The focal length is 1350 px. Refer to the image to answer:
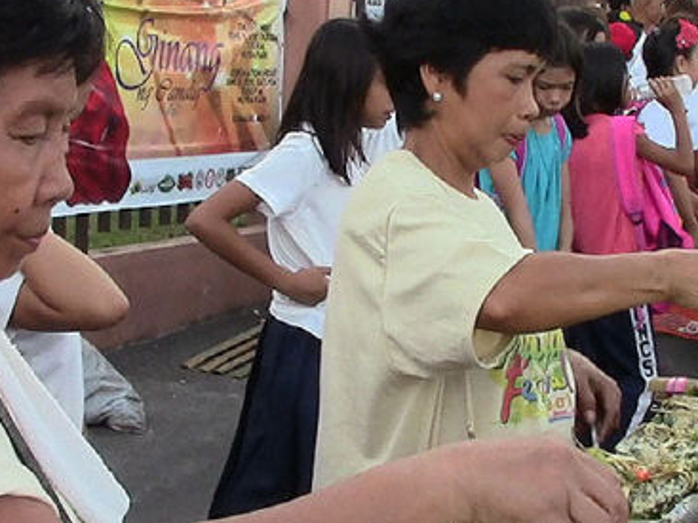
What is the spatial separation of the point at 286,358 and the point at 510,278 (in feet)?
5.23

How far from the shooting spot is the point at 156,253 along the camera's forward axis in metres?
6.98

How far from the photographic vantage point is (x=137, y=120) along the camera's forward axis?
662 centimetres

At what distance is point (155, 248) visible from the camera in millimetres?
6979

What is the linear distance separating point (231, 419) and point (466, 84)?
13.0ft

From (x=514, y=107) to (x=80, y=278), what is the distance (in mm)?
769

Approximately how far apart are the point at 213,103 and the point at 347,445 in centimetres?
506

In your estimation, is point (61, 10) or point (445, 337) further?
point (445, 337)

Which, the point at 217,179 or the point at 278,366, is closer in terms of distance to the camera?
the point at 278,366

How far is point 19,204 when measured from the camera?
1.16m

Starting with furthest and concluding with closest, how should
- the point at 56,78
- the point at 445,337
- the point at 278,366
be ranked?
the point at 278,366 → the point at 445,337 → the point at 56,78

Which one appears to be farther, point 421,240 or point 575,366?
point 575,366

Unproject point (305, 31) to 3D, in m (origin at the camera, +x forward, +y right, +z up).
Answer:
(7.70, -0.24, 1.30)

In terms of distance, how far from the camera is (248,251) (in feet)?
12.2

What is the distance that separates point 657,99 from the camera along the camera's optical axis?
6.68m

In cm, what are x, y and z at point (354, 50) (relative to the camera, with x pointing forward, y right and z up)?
(374, 2, 58)

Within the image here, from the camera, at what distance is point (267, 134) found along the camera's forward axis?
7.63 metres

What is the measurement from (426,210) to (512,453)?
920 mm

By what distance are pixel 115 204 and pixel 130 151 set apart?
26 cm

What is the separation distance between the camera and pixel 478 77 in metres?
2.25

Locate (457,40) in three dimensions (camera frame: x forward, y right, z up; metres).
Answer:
(2.24, 0.18, 0.37)

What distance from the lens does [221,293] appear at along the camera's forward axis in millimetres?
7542

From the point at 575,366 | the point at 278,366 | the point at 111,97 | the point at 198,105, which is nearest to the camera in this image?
the point at 575,366
